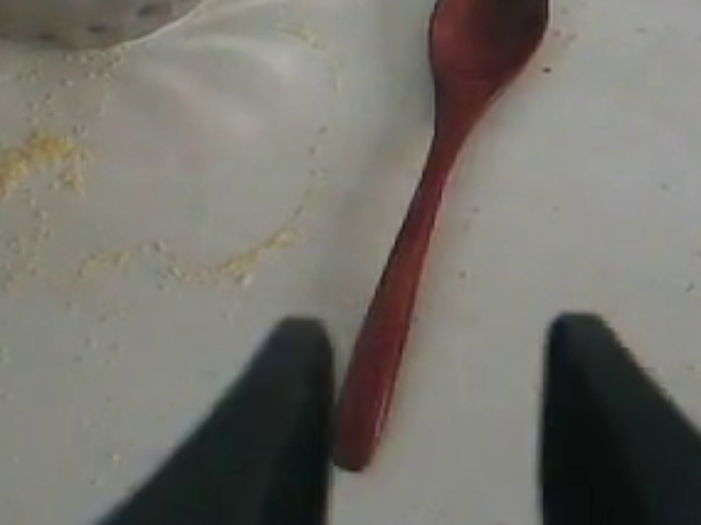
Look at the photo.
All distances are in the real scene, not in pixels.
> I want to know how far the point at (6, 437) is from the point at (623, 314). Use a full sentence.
The distance separating the point at (6, 437) and the point at (623, 314) is roughly 18.8 cm.
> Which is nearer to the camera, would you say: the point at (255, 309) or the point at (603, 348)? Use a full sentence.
Looking at the point at (255, 309) and the point at (603, 348), the camera sits closer to the point at (603, 348).
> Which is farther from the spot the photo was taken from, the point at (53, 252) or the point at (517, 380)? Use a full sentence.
Of the point at (53, 252) and the point at (517, 380), the one sitting further away is the point at (53, 252).
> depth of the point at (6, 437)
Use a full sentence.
The depth of the point at (6, 437) is 38.8 cm.
